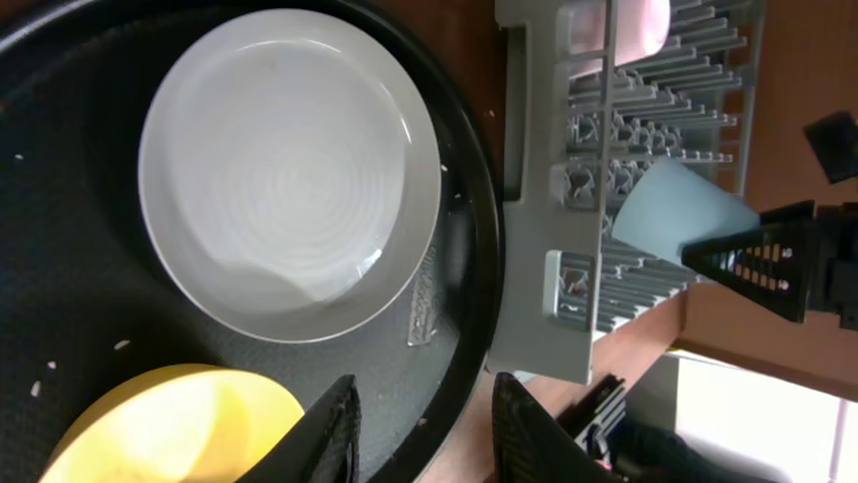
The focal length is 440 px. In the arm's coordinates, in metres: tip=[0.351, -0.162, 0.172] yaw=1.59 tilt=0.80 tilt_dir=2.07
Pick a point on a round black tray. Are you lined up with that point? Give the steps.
Round black tray: at (90, 295)
Where the gripper would land if it went straight down: (198, 276)
Offset right in the image ≈ -0.044 m
Offset up in the image ≈ -0.005 m
Image right, in the arm's axes = (cos(yaw), sin(yaw)) = (cos(1.59), sin(1.59)) = (-0.019, 1.000)
Image up, in the arm's axes = (-sin(yaw), cos(yaw)) = (-1.000, -0.019)
Move = offset right · image right + offset up · image up = -0.044 · (-0.019, 1.000) + (-0.005) · (-1.000, -0.019) = (0.006, -0.044) m
Goal = tip + move = (0.351, -0.162) + (0.006, -0.044) = (0.357, -0.206) m
Length of the move = √(0.006² + (-0.044)²) = 0.044 m
Lined up (within 0.02 m)? 0.044 ≥ 0.02, so no
